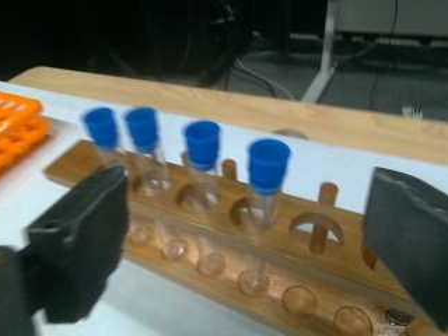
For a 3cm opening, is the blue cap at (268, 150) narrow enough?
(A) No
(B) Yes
(B)
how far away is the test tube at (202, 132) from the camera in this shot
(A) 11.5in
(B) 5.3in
(B)
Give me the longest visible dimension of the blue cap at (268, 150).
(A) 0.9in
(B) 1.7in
(A)
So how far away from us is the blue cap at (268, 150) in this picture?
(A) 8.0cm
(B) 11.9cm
(B)
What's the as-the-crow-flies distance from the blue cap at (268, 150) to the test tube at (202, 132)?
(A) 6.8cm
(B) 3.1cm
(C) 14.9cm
(B)
